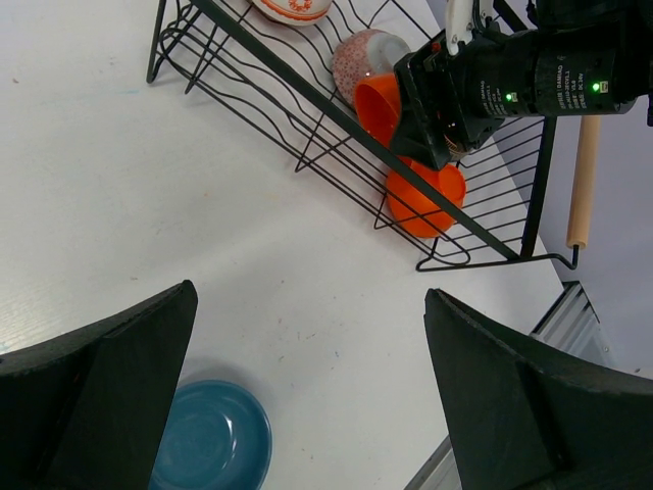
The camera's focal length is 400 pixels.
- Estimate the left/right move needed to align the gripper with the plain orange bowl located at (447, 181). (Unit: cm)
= 15.3 to the right
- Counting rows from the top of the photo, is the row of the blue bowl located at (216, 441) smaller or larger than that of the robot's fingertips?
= larger
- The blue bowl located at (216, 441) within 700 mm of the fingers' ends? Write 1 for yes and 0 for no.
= 1
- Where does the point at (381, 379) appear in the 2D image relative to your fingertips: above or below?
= below
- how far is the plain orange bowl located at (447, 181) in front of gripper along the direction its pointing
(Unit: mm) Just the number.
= 297
